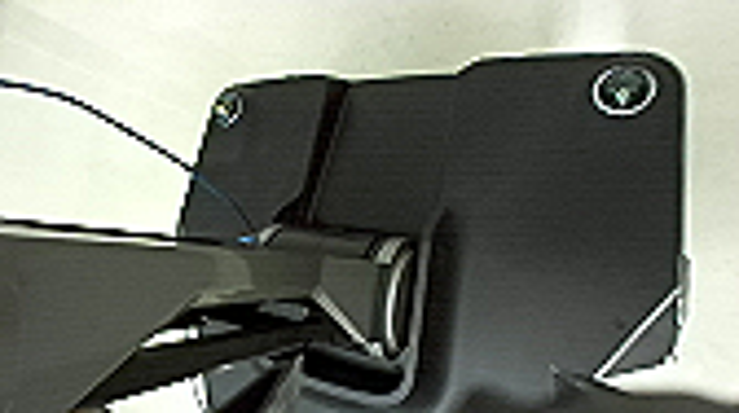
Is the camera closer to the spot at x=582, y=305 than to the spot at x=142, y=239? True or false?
False.
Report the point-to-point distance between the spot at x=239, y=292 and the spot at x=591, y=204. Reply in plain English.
The estimated distance from the spot at x=591, y=204 to the spot at x=239, y=292 is 34.0 centimeters.
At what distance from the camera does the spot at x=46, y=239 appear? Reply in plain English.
The camera depth at the spot at x=46, y=239 is 16.1 centimeters.
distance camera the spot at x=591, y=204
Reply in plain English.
The camera sees the spot at x=591, y=204 at a depth of 39.3 centimeters.
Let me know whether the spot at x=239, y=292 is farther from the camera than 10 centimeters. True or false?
True.
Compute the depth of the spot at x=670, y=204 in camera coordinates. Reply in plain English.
In camera coordinates, the spot at x=670, y=204 has a depth of 36.8 centimeters.
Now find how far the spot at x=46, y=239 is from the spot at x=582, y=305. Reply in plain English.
The vector from the spot at x=582, y=305 to the spot at x=46, y=239 has a length of 40.4 centimeters.
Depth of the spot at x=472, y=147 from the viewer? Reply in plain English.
The spot at x=472, y=147 sits 44.4 centimeters from the camera.
